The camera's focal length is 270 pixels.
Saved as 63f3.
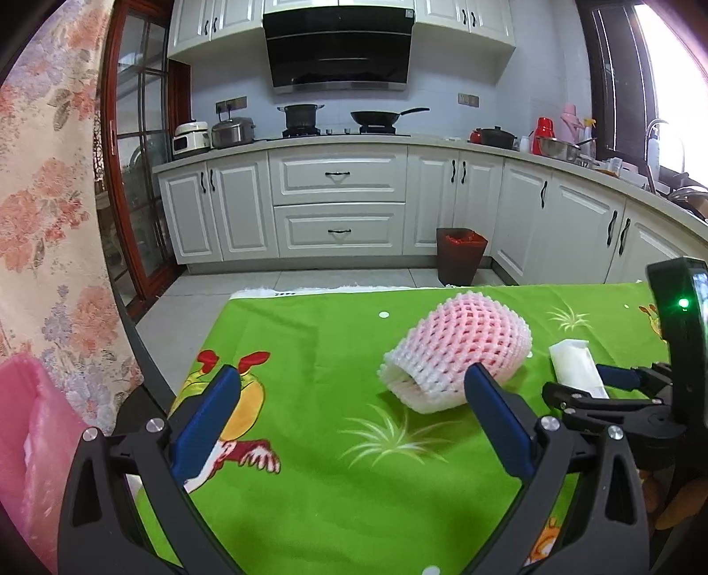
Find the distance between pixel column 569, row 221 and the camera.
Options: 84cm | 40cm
84cm
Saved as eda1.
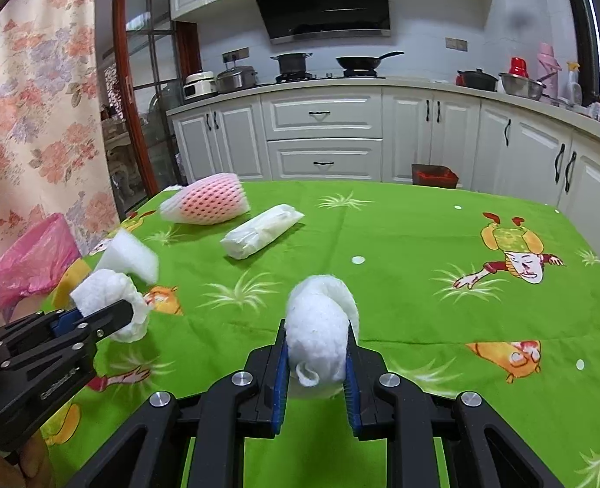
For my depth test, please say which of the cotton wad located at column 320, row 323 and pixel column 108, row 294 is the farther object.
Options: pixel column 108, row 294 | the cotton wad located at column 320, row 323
pixel column 108, row 294
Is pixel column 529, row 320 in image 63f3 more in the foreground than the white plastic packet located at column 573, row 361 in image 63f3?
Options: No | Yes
No
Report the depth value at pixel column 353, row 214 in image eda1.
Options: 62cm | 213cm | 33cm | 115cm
33cm
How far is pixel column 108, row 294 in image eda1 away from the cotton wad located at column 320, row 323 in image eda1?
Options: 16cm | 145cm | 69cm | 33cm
16cm
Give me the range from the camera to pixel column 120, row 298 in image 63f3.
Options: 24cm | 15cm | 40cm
40cm
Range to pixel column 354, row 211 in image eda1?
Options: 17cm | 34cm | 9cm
34cm
